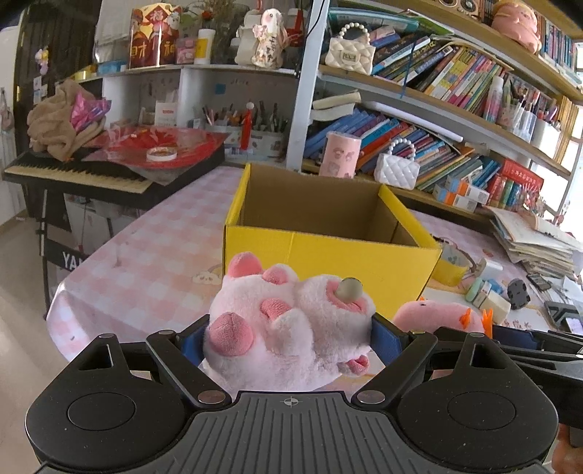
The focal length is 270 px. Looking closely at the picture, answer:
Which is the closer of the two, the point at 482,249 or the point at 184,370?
the point at 184,370

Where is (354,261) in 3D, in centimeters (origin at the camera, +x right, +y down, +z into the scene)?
(6.3, 1.0, 27.3)

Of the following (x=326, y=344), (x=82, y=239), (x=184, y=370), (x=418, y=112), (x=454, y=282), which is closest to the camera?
(x=184, y=370)

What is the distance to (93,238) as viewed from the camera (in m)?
1.056

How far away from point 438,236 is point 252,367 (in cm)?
62.2

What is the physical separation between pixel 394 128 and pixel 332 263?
617mm

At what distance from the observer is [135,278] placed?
0.323m

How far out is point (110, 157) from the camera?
53.7cm

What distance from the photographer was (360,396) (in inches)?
2.38

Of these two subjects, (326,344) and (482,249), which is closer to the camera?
(326,344)

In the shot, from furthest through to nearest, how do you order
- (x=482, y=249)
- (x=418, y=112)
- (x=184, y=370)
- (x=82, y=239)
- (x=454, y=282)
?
(x=82, y=239) → (x=418, y=112) → (x=482, y=249) → (x=454, y=282) → (x=184, y=370)

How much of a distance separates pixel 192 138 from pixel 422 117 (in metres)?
0.712

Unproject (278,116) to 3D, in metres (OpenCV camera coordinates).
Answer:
(-0.048, -0.464, 0.855)

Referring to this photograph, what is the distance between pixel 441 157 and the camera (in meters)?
0.705

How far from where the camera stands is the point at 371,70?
0.591 metres

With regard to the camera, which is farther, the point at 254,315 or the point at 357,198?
the point at 357,198

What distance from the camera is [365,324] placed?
0.418ft

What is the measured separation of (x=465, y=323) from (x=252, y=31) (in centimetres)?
71.5

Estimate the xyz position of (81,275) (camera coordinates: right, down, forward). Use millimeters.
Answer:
(-300, 34, 300)

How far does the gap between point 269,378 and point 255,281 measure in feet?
0.164

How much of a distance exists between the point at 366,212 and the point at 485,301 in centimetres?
26.7

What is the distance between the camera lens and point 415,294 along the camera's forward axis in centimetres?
31.1

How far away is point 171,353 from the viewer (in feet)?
0.258
